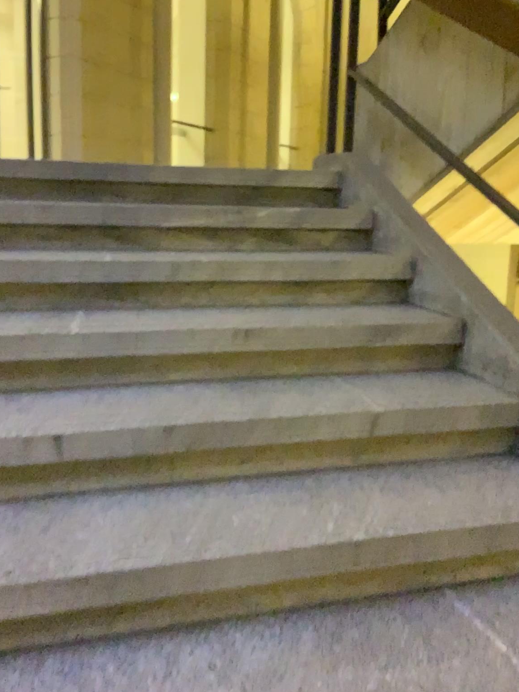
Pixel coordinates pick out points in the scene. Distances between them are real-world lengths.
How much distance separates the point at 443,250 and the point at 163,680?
1.64 meters

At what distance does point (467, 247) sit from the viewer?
256cm

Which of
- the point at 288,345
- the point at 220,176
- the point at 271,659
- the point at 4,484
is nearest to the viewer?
the point at 271,659

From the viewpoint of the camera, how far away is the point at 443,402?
1.85 m

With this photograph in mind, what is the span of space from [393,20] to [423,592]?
251 centimetres

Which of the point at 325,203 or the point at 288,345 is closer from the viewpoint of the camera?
the point at 288,345

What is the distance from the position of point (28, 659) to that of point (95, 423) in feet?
1.76

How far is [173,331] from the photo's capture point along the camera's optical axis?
1.91 metres

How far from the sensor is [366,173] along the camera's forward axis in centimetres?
311

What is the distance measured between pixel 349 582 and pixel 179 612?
35 cm

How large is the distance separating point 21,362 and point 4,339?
0.08m

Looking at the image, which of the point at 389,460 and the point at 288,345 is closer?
the point at 389,460

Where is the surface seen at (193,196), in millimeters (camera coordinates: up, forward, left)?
(587, 2832, 259)

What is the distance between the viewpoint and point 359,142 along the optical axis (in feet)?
10.9

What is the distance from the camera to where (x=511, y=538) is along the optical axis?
5.10 feet

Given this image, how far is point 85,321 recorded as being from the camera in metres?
1.86

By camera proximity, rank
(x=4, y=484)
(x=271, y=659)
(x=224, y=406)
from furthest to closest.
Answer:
(x=224, y=406) > (x=4, y=484) > (x=271, y=659)

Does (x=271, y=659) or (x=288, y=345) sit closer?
(x=271, y=659)

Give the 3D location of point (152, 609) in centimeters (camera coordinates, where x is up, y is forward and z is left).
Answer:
(-49, 137, 20)

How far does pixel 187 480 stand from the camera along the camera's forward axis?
1.64m

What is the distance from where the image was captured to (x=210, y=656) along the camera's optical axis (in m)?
1.30

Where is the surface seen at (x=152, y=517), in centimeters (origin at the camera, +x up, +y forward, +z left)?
(-35, 148, 21)

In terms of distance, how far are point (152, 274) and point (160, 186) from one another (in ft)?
2.71
